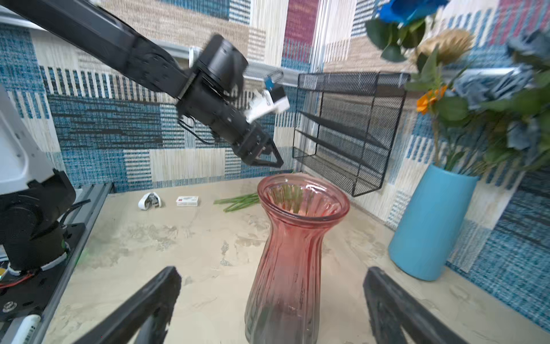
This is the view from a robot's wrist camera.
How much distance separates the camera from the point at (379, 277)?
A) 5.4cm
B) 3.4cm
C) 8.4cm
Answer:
C) 8.4cm
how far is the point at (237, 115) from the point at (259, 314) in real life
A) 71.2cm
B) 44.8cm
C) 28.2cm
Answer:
C) 28.2cm
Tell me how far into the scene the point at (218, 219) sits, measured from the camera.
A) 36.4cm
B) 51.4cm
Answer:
B) 51.4cm
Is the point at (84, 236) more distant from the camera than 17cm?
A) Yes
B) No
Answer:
A) Yes
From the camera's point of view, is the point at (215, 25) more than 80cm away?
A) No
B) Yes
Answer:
A) No
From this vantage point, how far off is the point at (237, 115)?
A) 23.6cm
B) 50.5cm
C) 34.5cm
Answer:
C) 34.5cm
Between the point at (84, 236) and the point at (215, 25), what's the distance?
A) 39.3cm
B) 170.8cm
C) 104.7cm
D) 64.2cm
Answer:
D) 64.2cm
